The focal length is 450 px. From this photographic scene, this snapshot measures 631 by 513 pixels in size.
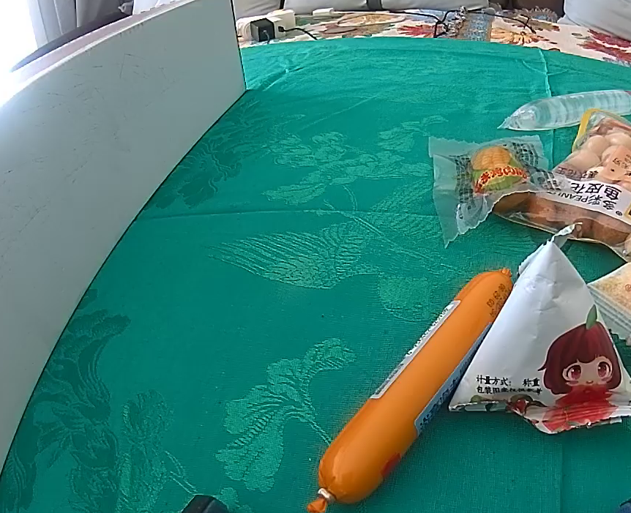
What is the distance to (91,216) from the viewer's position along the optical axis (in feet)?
0.62

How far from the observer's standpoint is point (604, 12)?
0.86m

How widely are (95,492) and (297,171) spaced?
7.11 inches

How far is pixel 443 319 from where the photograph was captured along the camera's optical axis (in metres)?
0.13

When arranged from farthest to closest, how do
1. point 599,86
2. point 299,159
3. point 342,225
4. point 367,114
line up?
point 599,86
point 367,114
point 299,159
point 342,225

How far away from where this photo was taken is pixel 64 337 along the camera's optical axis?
0.18m

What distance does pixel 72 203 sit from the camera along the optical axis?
0.18 metres

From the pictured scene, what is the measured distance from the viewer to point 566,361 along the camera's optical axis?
98 mm

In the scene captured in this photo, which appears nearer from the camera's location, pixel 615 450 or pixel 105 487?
pixel 615 450

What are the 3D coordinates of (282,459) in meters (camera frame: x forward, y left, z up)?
(0.118, 0.011, -0.056)

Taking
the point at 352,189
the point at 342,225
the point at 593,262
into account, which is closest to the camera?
the point at 593,262

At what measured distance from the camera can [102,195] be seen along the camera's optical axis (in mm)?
196

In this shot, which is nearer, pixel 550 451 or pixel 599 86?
pixel 550 451

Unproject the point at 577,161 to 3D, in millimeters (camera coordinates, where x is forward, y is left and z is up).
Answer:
(184, -118, 51)

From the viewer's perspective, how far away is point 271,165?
25.5cm

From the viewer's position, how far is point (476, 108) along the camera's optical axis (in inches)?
11.26

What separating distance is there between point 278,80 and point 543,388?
36.4 cm

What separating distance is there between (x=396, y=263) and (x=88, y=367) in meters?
0.13

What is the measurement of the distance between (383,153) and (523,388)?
0.17 m

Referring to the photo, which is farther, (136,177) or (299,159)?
(299,159)

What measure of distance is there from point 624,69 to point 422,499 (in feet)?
1.64

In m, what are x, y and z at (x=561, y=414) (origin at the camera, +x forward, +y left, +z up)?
(0.101, -0.065, -0.040)

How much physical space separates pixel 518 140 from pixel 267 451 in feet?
0.68
